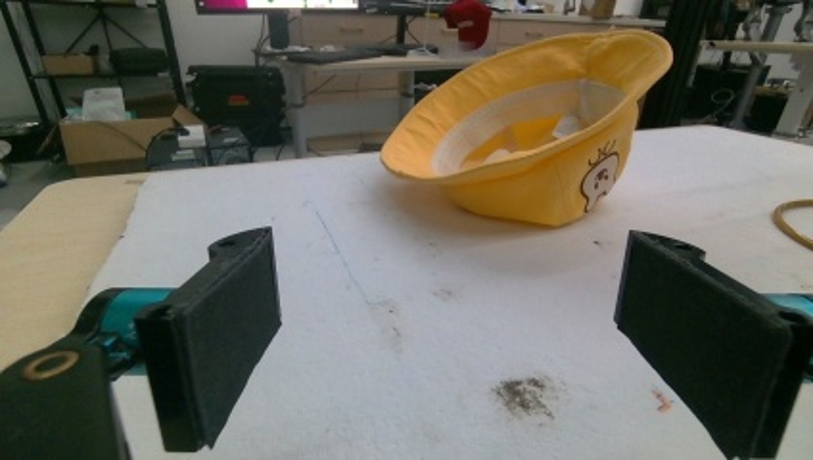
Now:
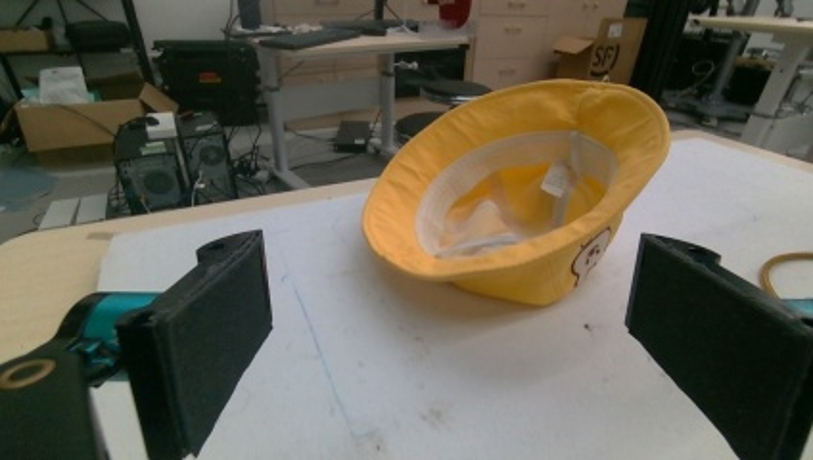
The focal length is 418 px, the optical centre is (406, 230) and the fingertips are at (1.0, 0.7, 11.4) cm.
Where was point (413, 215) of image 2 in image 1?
[429, 157]
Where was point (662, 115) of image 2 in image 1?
[666, 46]
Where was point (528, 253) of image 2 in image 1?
[536, 151]
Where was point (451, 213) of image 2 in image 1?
[465, 164]
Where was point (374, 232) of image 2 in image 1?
[392, 161]
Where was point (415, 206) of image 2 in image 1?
[431, 150]
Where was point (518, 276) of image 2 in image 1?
[528, 192]
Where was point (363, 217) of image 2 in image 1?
[382, 154]
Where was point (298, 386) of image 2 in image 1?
[316, 270]
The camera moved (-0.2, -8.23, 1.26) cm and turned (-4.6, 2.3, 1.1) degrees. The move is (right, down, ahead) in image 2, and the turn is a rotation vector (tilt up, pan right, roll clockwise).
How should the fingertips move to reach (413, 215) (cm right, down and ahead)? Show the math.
Match in image 1: (429, 157)
Lens distortion: small
Corrected for the turn = (429, 157) rotated by (4.6, -2.3, -1.1) degrees = (411, 122)
Disparity in y = 122 - 215 = -93 px
Pixels from centre = 122 - 230 = -108 px
Depth = (focal length * move down - pixels from centre * move ahead) / disparity = (418 * (-8.23) - (-108) * 1.26) / (-93) = (-3440.14 - (-136.08)) / (-93) = -3304.06 / (-93) = 35.5 cm
Right of the camera = (x - centre x) * depth / focal length = (413 - 406) * 35.5 / 418 = 0.6 cm
Down from the camera = (y - centre y) * depth / focal length = (215 - 230) * 35.5 / 418 = -1.3 cm
Offset = (right, down, depth) - fingertips = (0.6, -1.3, 35.5) - (1.0, 0.7, 11.4) = (-0.4, -2.0, 24.1) cm
Between the fingers? no
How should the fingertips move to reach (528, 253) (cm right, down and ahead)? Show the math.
Match in image 1: (536, 151)
Lens distortion: small
Corrected for the turn = (536, 151) rotated by (4.6, -2.3, -1.1) degrees = (518, 114)
Disparity in y = 114 - 253 = -139 px
Pixels from centre = 114 - 230 = -116 px
Depth = (focal length * move down - pixels from centre * move ahead) / disparity = (418 * (-8.23) - (-116) * 1.26) / (-139) = (-3440.14 - (-146.16)) / (-139) = -3293.98 / (-139) = 23.7 cm
Right of the camera = (x - centre x) * depth / focal length = (528 - 406) * 23.7 / 418 = 6.9 cm
Down from the camera = (y - centre y) * depth / focal length = (253 - 230) * 23.7 / 418 = 1.3 cm
Offset = (right, down, depth) - fingertips = (6.9, 1.3, 23.7) - (1.0, 0.7, 11.4) = (5.9, 0.6, 12.3) cm
Between the fingers? no
